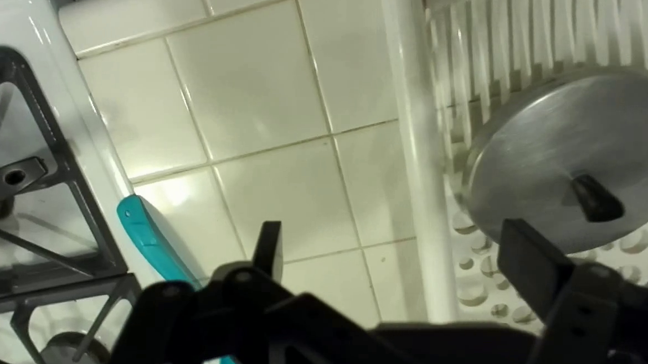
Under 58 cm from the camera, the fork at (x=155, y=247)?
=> yes
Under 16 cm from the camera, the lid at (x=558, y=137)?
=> no
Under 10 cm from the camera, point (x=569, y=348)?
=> yes
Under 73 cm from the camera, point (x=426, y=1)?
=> yes
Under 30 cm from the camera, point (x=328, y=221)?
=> no
